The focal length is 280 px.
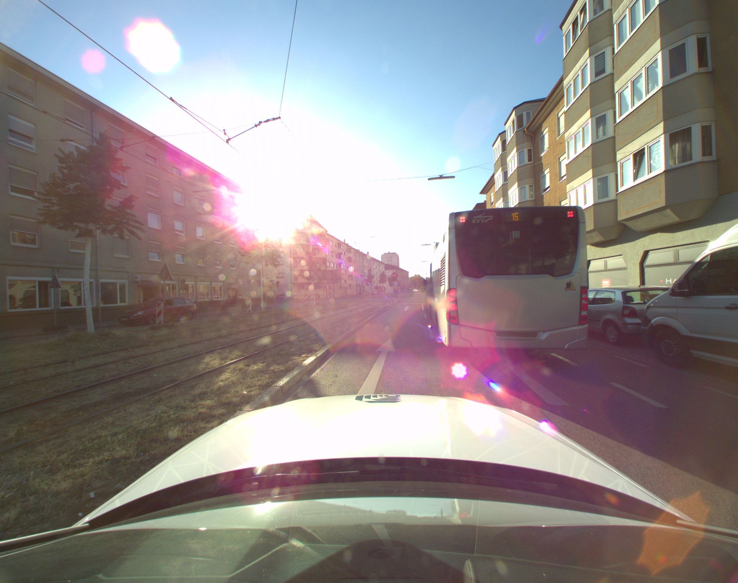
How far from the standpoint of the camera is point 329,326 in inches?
459

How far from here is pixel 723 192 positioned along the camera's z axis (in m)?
8.44

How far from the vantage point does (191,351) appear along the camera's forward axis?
7449 millimetres

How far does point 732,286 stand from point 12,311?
26896 millimetres

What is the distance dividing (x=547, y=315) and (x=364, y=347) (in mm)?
4331

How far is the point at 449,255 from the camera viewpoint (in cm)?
530

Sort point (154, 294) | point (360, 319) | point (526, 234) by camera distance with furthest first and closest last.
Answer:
point (154, 294), point (360, 319), point (526, 234)

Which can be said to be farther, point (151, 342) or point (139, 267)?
point (139, 267)

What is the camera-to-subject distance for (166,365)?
19.6 feet

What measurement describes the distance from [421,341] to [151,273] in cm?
2444

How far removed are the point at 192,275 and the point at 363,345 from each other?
2578cm

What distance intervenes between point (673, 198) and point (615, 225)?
331cm

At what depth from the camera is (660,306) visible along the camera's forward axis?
17.4ft

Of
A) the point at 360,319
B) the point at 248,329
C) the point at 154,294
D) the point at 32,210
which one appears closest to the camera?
the point at 248,329

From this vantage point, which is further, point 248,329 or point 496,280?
point 248,329

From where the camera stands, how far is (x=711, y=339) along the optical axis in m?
4.41

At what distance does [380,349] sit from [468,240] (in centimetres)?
356

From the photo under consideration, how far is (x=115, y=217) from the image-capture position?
979 centimetres

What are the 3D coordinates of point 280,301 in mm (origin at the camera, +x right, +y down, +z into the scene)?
(-19218, 2321, 56862)

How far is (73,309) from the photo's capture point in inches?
683

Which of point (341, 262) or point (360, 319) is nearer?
point (360, 319)

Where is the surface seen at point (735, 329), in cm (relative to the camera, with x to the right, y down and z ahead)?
(528, 58, 404)

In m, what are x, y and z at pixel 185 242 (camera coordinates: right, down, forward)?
(-17.81, -4.44, 26.01)
